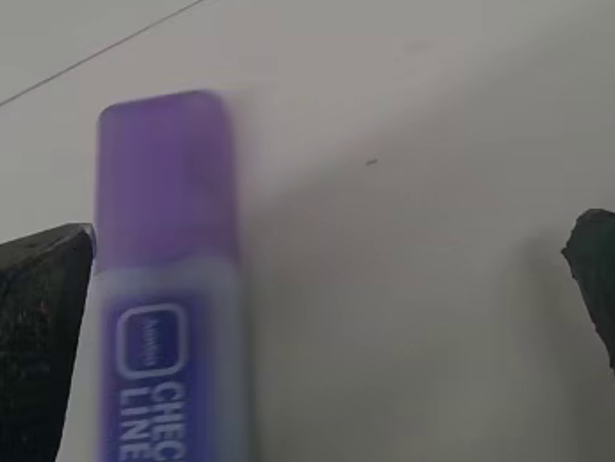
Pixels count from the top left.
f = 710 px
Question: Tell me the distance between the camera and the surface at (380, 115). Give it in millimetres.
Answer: 142 millimeters.

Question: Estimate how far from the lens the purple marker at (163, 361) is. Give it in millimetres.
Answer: 116 millimeters.

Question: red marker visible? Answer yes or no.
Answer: No.

